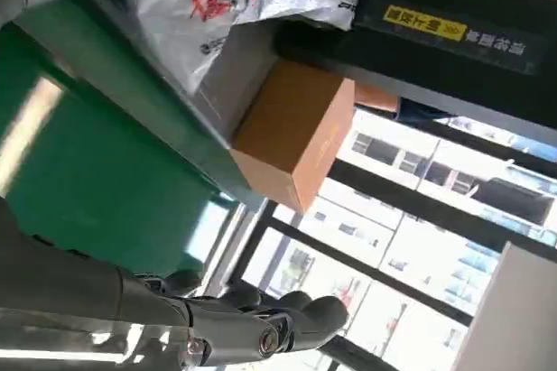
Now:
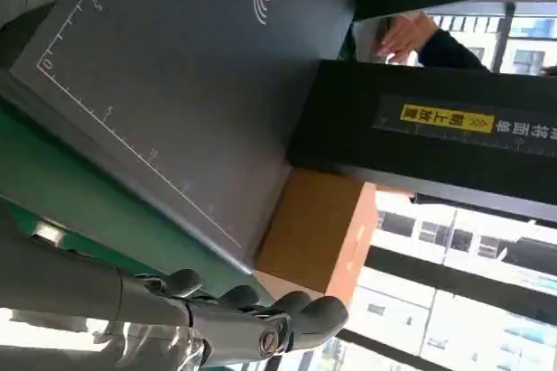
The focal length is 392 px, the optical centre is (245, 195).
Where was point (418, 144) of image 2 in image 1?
[394, 45]
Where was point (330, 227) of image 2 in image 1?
[305, 117]
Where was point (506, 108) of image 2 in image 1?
[479, 20]
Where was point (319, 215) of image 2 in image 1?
[296, 105]
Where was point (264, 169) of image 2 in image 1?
[252, 52]
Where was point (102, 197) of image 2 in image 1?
[104, 46]
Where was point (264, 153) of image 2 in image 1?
[252, 36]
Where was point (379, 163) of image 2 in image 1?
[359, 60]
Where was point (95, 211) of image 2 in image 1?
[97, 58]
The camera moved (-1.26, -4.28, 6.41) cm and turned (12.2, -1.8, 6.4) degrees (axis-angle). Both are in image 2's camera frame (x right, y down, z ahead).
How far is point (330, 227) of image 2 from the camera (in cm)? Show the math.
In image 1: (305, 117)
Lens distortion: small
With the camera's turn undone = (305, 117) rotated by (-12.2, 1.8, -6.4) degrees = (312, 194)
Parallax in y = 194 - 227 = -33 px
Pixels from centre = 194 - 195 = -1 px
Depth = (focal length × move down - pixels from centre × move ahead) / parallax = (392 × (-4.28) - (-1) × 6.41) / (-33) = (-1677.76 - (-6.41)) / (-33) = -1671.35 / (-33) = 50.6 cm
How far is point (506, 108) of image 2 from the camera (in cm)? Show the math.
In image 1: (479, 20)
Lens distortion: small
With the camera's turn undone = (479, 20) rotated by (-12.2, 1.8, -6.4) degrees = (462, 87)
Parallax in x = 462 - 506 = -44 px
Pixels from centre = 462 - 245 = 217 px
Depth = (focal length × move right - pixels from centre × move ahead) / parallax = (392 × (-1.26) - 217 × 6.41) / (-44) = (-493.92 - 1390.97) / (-44) = -1884.89 / (-44) = 42.8 cm
